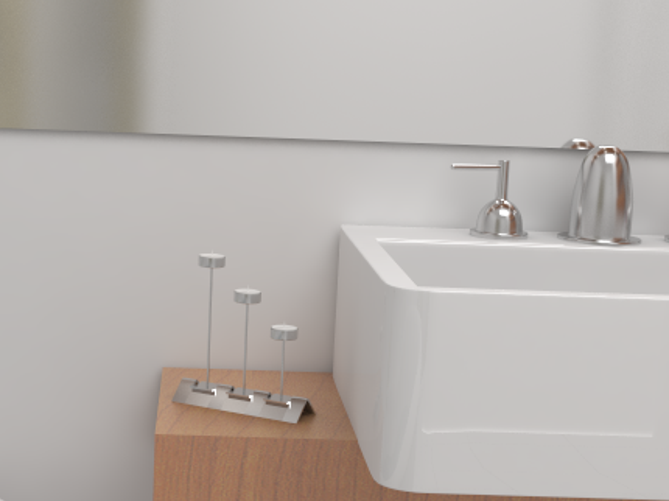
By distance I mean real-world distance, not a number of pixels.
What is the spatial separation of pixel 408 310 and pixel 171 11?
2.19ft

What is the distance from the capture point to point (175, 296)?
1.96 meters

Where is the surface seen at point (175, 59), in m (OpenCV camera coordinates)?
(-0.22, -0.26, 1.91)

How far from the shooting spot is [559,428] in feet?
4.81

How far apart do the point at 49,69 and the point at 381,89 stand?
1.51 feet

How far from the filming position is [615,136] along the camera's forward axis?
6.50 ft

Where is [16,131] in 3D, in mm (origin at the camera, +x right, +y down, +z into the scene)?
(-444, -166, 1907)

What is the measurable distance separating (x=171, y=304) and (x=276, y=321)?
0.50 feet

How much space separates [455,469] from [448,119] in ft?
2.11

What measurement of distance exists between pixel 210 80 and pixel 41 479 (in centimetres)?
63

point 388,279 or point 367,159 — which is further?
point 367,159

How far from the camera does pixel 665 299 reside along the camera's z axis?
146cm

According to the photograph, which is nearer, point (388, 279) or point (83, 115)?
point (388, 279)

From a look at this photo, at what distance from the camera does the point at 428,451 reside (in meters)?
1.46

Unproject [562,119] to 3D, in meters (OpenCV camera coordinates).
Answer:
(0.32, -0.18, 1.97)

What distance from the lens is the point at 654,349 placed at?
1.47m

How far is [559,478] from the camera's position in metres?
1.48

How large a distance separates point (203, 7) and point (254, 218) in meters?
0.30

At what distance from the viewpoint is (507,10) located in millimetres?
1940

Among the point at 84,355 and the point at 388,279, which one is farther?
the point at 84,355

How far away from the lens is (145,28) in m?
1.90
